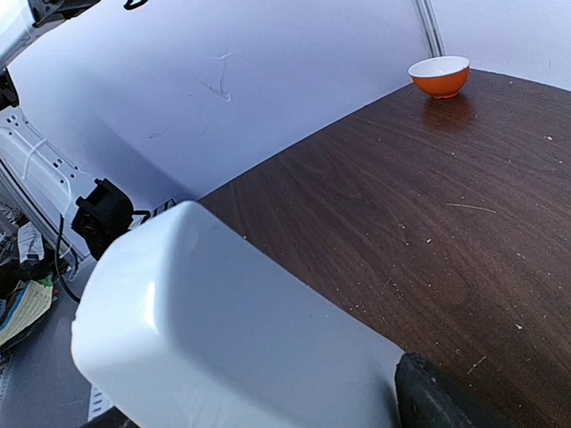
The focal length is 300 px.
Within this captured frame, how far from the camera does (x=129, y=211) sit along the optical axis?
0.40m

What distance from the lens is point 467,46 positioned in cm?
52.9

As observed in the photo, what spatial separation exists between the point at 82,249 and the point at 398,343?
0.69m

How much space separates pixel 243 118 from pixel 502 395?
59.5 centimetres

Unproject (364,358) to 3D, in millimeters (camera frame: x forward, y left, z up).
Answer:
(91, -25, -49)

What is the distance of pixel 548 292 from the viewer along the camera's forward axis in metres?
0.17

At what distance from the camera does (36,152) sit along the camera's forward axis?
0.30m

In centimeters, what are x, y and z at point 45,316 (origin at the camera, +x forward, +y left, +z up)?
(47.7, 52.3, -22.3)

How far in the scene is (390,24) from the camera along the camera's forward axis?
57.5cm

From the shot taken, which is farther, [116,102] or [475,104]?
[116,102]

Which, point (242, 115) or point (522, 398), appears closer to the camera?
point (522, 398)

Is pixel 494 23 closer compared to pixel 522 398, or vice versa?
pixel 522 398

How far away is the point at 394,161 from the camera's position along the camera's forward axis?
391 mm

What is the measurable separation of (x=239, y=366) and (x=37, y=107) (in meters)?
0.68

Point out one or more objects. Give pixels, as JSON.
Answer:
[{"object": "metronome", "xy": [242, 339]}]

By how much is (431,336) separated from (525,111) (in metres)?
0.38

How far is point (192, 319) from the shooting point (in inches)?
1.82

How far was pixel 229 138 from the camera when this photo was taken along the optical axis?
600mm
